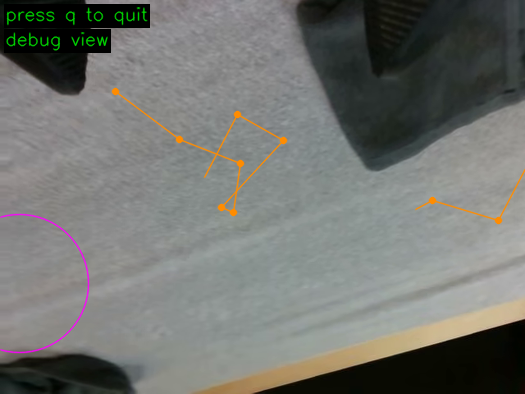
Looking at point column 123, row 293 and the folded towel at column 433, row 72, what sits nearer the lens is the folded towel at column 433, row 72.
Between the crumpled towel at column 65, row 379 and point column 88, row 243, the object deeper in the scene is the crumpled towel at column 65, row 379.
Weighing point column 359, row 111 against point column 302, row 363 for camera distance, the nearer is point column 359, row 111.
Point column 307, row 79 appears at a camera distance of 32.2 cm.
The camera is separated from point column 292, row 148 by 36.0 cm.
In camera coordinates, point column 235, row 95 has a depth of 32.6 cm.
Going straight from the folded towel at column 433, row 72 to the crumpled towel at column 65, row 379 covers 43.4 cm.
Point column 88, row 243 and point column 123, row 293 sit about 7.2 cm from each other.
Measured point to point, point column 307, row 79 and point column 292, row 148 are 5.7 cm apart.
